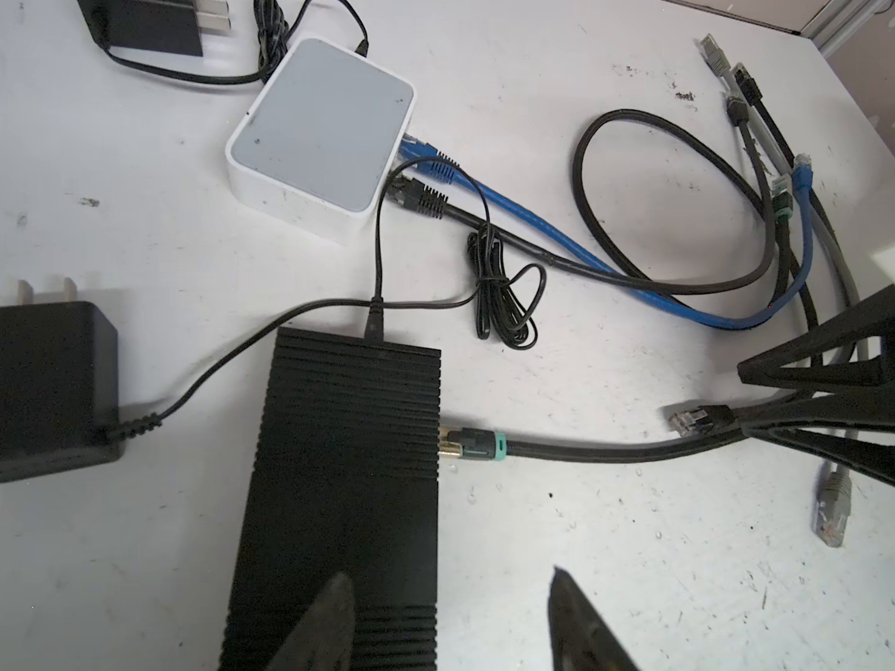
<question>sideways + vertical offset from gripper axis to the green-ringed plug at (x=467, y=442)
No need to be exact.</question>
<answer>1 cm right and 2 cm down</answer>
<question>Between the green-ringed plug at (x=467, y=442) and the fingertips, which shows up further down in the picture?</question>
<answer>the fingertips</answer>
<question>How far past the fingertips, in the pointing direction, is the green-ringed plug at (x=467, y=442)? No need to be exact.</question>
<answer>approx. 8 cm</answer>
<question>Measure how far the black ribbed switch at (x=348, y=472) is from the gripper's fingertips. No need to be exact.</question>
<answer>approx. 6 cm</answer>
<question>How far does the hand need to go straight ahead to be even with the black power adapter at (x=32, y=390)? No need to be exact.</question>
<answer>approx. 5 cm</answer>
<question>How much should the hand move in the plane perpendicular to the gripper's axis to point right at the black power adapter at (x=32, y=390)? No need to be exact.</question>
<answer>13 cm left and 2 cm up</answer>
